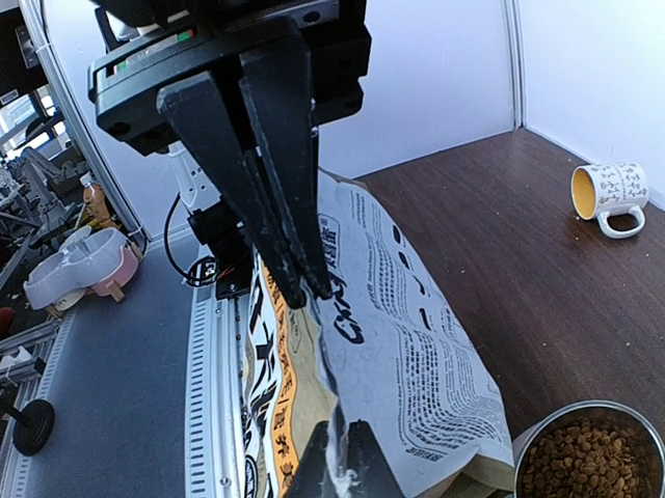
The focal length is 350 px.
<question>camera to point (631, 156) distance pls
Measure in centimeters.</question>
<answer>51.0</answer>
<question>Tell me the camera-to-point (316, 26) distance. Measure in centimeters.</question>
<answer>10.7</answer>
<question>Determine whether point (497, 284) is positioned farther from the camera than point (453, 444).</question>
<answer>yep</answer>
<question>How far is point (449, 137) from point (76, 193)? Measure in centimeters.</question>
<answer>141.8</answer>
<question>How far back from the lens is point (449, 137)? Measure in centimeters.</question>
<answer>81.5</answer>
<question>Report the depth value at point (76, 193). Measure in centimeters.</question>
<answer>118.4</answer>
